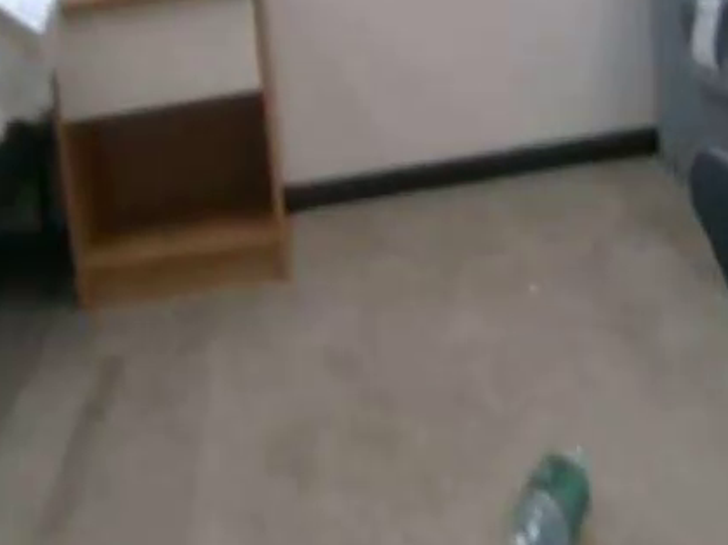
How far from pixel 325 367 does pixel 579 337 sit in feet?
1.212

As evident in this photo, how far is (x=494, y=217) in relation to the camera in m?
1.727

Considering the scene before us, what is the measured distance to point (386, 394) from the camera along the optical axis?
1.207m

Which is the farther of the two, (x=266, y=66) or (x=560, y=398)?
(x=266, y=66)

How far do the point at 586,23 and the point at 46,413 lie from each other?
4.104 ft

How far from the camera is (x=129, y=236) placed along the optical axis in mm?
1648

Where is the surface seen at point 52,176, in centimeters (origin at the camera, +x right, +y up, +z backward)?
(-67.0, 15.5, -175.8)

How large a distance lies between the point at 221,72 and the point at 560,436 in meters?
0.745

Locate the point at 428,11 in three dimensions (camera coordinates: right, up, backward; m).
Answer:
(0.133, 0.420, -1.804)

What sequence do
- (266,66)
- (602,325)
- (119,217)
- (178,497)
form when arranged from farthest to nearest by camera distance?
(119,217) > (266,66) > (602,325) > (178,497)

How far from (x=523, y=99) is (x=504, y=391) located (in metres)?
0.815

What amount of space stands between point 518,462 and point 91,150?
38.85 inches

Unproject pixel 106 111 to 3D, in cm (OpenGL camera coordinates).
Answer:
(-46.0, 21.5, -146.4)

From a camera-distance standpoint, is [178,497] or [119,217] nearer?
[178,497]

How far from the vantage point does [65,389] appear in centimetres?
130.6

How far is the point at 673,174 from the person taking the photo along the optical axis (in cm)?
180.6

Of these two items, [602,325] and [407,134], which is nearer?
[602,325]

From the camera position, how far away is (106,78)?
4.754 feet

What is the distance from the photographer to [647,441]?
105.5 centimetres

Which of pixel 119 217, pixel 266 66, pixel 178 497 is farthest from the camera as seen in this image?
pixel 119 217

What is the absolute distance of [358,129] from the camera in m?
1.850

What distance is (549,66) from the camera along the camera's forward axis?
1860 millimetres

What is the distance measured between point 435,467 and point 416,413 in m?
0.113
